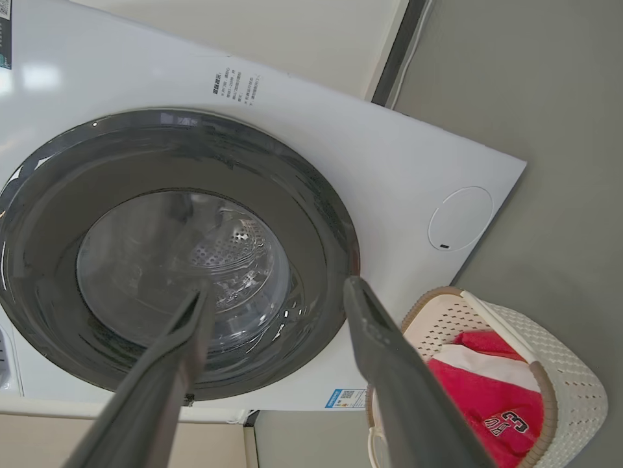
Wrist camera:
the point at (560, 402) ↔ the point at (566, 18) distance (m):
0.661
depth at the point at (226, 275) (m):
0.554
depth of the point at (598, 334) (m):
0.454
